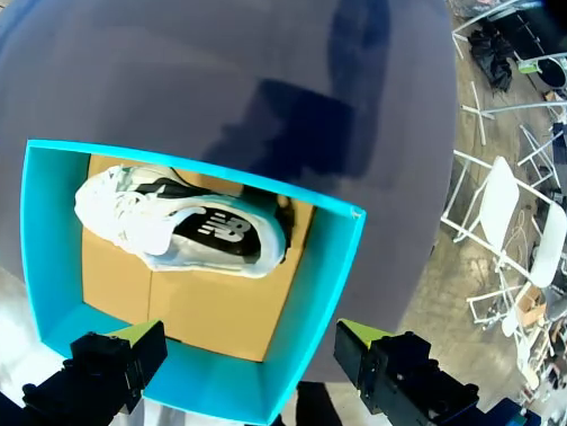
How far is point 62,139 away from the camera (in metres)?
0.266

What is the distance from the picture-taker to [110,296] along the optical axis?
0.308 m

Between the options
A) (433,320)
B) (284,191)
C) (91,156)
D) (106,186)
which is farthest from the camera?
(433,320)

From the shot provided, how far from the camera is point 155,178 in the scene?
0.252 m

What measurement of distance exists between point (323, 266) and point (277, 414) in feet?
0.660

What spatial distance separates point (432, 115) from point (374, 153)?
15.7cm

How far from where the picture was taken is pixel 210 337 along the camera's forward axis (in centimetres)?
33.6

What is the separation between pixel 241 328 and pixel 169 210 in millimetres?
238

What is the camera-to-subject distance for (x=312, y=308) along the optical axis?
237 mm

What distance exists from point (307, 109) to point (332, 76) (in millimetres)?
73

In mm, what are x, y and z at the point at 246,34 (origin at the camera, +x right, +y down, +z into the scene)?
(-44, -275, 286)

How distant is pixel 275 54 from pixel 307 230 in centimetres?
26.3

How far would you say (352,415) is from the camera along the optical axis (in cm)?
145.1

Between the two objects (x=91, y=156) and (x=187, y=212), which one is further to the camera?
(x=91, y=156)

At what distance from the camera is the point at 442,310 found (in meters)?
1.339

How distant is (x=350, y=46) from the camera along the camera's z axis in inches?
12.04

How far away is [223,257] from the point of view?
0.260 m

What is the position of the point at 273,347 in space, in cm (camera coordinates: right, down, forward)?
(-1.0, 20.1, 31.7)

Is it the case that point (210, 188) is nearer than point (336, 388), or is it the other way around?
point (210, 188)

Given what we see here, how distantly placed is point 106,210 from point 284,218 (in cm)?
23.0

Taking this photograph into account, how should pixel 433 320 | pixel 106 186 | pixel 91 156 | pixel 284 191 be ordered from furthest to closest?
pixel 433 320 > pixel 91 156 > pixel 106 186 > pixel 284 191

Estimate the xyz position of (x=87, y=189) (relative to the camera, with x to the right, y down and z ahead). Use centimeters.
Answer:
(-24.8, -3.6, 22.7)

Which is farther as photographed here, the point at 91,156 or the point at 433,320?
the point at 433,320
